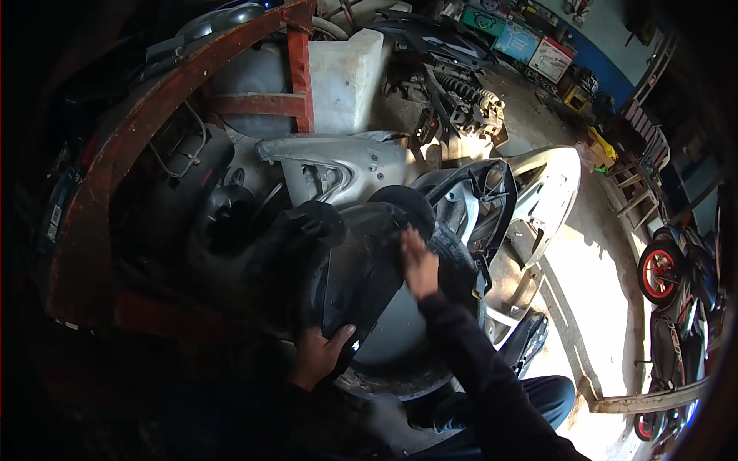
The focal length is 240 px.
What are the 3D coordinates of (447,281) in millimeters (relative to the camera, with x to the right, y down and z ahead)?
(215, 126, 656)

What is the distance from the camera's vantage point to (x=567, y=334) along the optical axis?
773mm

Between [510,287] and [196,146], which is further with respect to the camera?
[510,287]

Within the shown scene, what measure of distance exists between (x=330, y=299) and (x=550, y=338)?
0.995 m

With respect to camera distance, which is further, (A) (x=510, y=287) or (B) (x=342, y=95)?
(A) (x=510, y=287)

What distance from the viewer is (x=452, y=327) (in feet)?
1.165

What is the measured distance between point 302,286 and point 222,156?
21.88 inches

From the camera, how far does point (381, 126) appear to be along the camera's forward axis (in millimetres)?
1032

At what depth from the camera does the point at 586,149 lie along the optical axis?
1.203 meters

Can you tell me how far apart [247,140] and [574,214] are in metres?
1.788

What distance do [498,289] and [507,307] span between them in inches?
3.45

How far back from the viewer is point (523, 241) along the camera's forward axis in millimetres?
916

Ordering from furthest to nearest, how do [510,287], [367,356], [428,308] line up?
[510,287]
[367,356]
[428,308]

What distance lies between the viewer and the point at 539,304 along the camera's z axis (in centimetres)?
81.6

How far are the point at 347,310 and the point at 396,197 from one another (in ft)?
1.128

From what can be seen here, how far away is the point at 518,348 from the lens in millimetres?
673

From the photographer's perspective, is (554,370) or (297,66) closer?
(297,66)

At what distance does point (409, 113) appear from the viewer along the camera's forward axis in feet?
3.692

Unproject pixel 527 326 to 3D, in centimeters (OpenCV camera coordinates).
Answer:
(58.2, 33.3, 71.1)

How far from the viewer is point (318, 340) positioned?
32.5 centimetres

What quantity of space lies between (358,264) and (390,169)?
430 millimetres

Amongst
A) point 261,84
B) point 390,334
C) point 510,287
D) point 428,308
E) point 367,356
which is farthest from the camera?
point 510,287

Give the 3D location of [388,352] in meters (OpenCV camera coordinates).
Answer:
(0.040, 0.299, 0.566)
